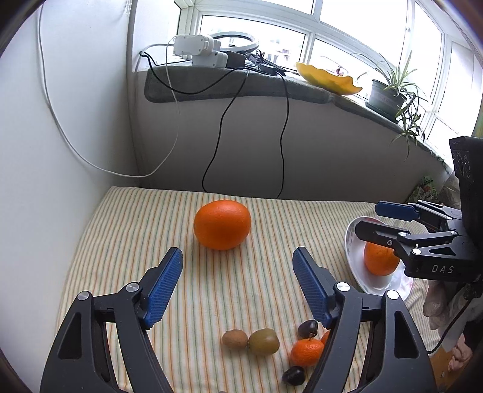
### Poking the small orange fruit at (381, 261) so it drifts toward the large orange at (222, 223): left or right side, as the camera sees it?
Right

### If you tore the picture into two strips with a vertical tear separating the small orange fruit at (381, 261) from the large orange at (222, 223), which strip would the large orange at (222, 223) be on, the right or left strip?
Left

